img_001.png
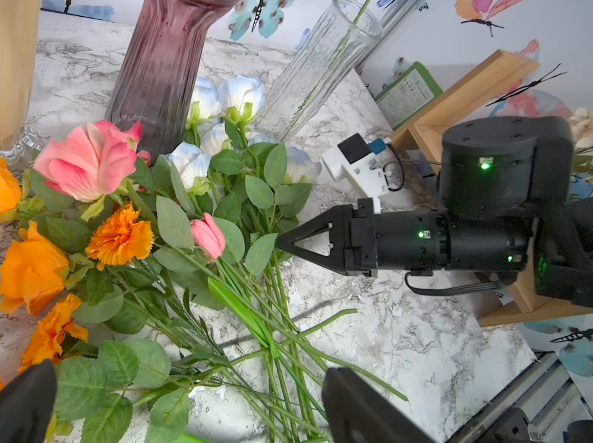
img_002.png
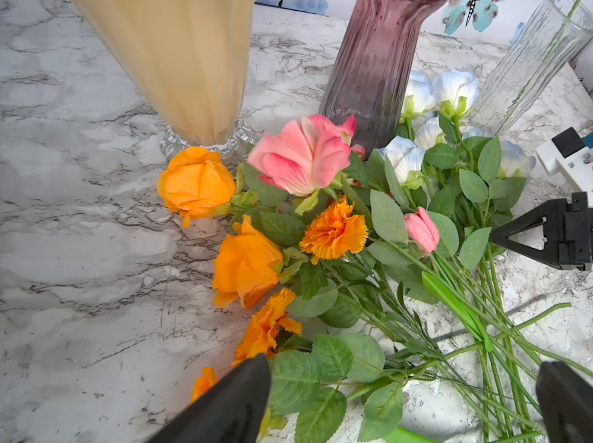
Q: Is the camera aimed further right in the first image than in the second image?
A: yes
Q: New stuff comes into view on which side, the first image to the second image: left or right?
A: left
